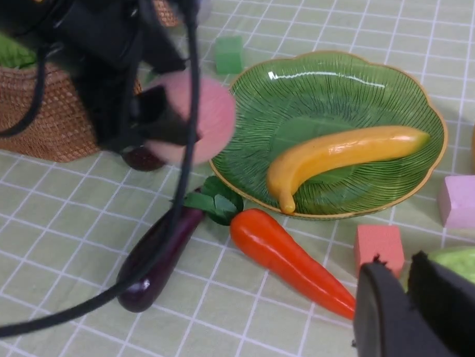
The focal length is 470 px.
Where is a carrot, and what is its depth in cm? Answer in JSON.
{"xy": [261, 237], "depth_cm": 43.2}
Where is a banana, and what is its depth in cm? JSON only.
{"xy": [377, 143], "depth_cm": 47.3}
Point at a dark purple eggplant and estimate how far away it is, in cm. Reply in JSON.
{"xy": [136, 300], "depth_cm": 41.5}
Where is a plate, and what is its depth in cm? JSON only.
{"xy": [317, 94], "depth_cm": 57.9}
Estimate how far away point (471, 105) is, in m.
0.552
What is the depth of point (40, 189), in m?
0.553
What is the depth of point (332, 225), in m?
0.469
